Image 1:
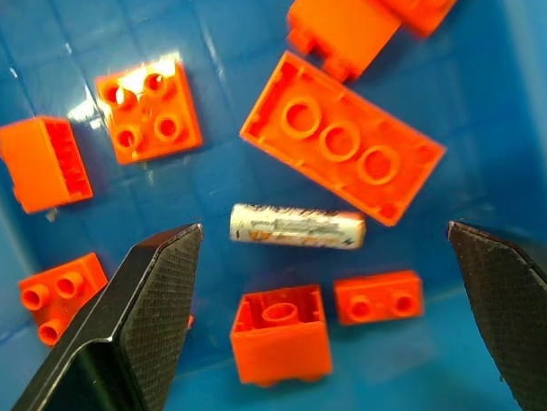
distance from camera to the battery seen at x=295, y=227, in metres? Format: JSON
{"value_m": 0.126}
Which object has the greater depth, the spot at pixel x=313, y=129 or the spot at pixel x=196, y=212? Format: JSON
{"value": "spot at pixel x=196, y=212"}
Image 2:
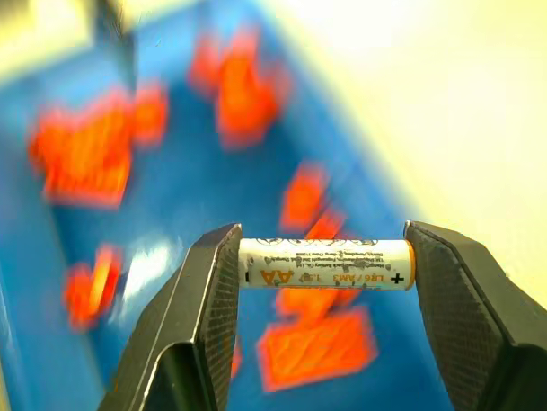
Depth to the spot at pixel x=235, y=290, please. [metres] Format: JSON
{"value_m": 0.092}
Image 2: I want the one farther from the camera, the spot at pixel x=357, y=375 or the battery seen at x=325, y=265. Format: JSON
{"value": "spot at pixel x=357, y=375"}
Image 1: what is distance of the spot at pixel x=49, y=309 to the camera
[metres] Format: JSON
{"value_m": 0.135}
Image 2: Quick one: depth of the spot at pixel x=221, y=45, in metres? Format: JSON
{"value_m": 0.266}
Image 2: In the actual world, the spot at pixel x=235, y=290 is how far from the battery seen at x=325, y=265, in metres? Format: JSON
{"value_m": 0.024}
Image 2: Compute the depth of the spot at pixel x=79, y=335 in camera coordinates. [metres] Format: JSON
{"value_m": 0.204}
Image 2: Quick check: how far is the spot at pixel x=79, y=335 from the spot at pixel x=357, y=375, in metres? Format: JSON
{"value_m": 0.158}
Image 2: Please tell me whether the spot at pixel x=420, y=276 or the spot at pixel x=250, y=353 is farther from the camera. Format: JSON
{"value": "spot at pixel x=250, y=353"}
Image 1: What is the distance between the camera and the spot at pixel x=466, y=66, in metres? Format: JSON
{"value_m": 0.120}
